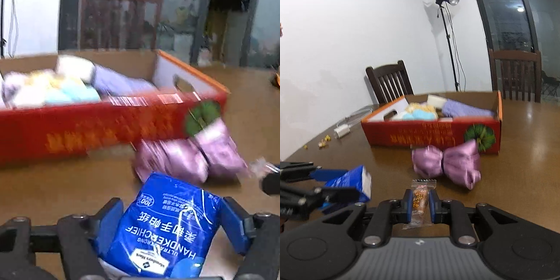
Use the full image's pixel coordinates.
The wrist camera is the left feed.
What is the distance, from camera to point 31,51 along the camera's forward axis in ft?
5.779

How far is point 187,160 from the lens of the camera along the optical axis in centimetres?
26.8

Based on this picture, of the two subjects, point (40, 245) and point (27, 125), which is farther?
point (27, 125)

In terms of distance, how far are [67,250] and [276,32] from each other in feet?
9.586

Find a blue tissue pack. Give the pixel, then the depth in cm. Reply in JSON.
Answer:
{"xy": [165, 232], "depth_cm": 12.9}

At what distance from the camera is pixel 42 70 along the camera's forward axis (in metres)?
0.458

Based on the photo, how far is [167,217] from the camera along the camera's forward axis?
13.6 centimetres

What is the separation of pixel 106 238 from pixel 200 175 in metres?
0.177

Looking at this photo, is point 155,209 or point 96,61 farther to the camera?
point 96,61

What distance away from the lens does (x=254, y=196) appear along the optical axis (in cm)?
27.6

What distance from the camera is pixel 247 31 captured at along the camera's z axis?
7.574ft

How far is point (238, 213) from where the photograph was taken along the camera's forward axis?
0.372 ft

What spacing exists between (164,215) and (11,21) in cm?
187.8

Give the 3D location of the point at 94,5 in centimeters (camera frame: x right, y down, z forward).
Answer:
(-23.6, -65.5, 120.1)

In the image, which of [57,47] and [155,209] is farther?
[57,47]

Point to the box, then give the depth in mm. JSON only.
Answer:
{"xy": [87, 130], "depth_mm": 299}

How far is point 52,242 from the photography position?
0.303 ft

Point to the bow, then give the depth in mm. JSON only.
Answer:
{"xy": [188, 154], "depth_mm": 271}

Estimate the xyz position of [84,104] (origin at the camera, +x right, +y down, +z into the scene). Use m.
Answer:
(-0.060, -0.037, 0.282)

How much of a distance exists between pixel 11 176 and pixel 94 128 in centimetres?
10.9
